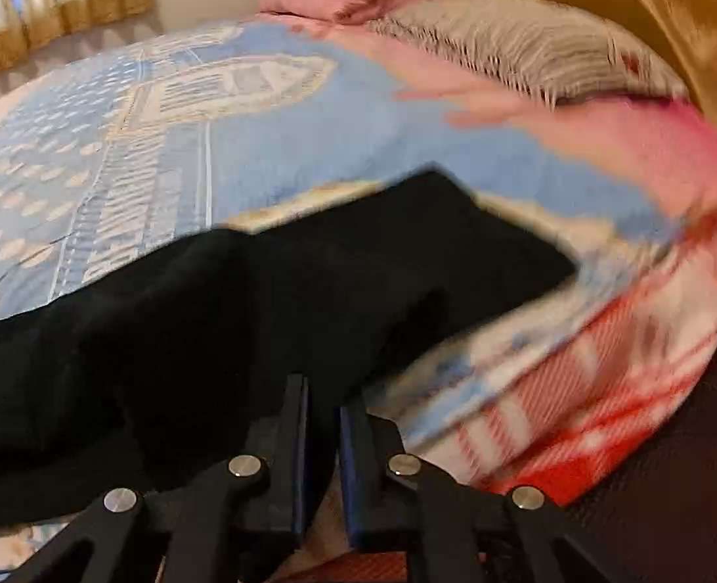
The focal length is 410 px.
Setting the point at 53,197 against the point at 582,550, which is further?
the point at 53,197

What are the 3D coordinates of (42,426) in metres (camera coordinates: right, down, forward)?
(-0.139, 0.063, 0.132)

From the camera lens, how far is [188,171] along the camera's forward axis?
1.050 feet

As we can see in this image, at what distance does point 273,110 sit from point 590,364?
416 millimetres

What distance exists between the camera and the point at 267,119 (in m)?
0.40

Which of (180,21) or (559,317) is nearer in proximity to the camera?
(559,317)

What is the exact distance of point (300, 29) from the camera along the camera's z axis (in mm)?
791

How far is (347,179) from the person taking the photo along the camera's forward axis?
0.889 ft

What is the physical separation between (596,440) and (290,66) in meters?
0.65

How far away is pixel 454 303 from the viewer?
0.15m

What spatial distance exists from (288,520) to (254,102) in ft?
1.61

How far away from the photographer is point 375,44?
67.1 centimetres

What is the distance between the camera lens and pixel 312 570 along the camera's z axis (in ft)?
0.38

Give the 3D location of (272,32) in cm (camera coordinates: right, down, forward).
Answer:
(-19.4, -62.5, 81.5)

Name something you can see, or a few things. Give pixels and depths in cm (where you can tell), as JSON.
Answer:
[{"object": "pants", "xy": [195, 328]}, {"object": "red checked blanket", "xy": [608, 388], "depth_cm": 14.6}]

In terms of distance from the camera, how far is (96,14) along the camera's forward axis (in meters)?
1.41

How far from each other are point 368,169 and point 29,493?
283 millimetres

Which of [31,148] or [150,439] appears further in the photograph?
[31,148]
